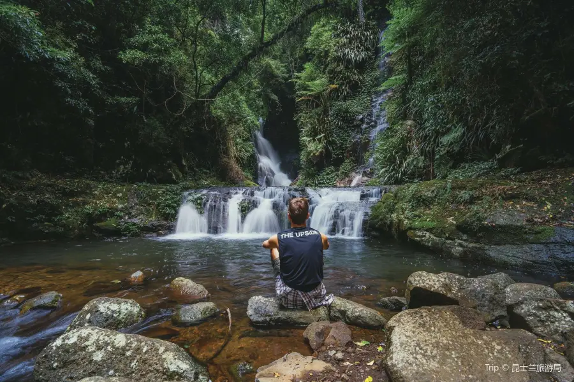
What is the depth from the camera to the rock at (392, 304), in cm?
336.8
